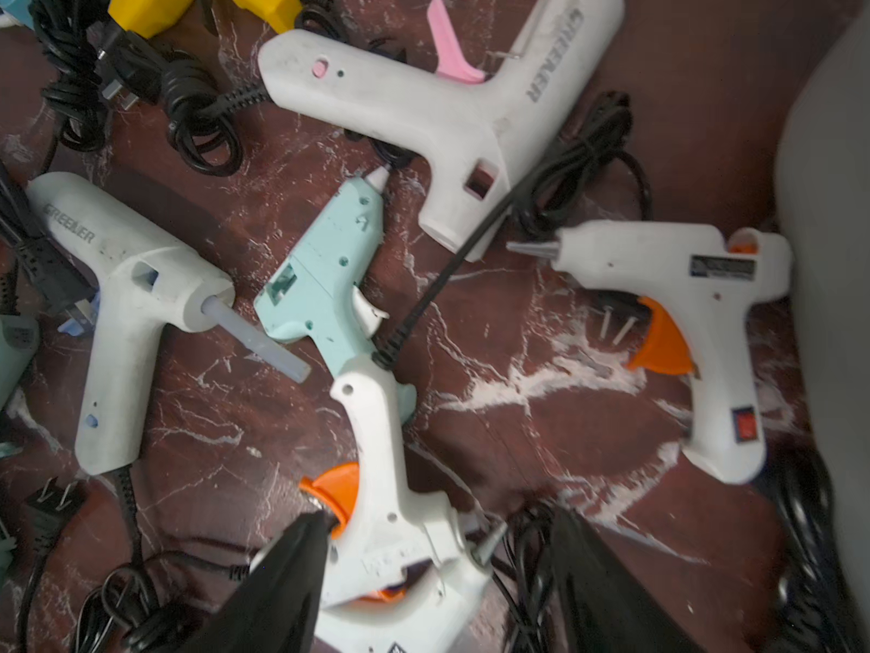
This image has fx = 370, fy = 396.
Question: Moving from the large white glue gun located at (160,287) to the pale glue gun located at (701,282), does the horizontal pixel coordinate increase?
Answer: yes

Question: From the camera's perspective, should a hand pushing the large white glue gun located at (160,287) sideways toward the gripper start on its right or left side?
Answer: left

